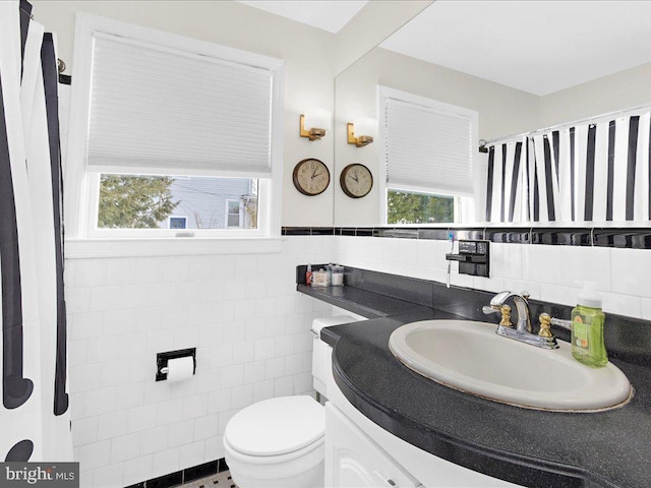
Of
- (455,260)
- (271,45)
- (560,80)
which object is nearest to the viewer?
(560,80)

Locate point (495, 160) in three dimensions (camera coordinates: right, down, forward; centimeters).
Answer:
(63, -31, 125)

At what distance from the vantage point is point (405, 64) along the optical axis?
1.65 meters

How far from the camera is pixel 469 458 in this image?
0.53m

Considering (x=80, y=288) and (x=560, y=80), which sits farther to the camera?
(x=80, y=288)

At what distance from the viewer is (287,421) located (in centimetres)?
143

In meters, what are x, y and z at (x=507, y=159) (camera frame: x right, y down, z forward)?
(0.65, -0.30, 1.21)

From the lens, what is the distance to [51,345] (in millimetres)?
1065

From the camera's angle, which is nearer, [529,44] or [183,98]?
[529,44]

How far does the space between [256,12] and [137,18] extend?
639 mm

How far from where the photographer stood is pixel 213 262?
180cm

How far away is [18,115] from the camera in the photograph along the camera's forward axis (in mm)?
871

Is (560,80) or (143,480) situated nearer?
(560,80)

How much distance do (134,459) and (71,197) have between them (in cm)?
127

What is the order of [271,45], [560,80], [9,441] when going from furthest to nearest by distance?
[271,45]
[560,80]
[9,441]

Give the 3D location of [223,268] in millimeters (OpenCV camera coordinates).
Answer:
(-552, 134, 1824)

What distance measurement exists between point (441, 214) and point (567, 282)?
558 millimetres

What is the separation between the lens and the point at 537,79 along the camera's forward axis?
3.74 ft

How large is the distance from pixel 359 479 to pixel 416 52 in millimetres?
1694

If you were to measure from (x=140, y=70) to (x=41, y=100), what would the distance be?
0.75 metres

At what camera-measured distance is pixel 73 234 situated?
1.52 meters

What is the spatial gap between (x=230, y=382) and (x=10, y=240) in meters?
1.28

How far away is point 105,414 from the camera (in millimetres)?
1568
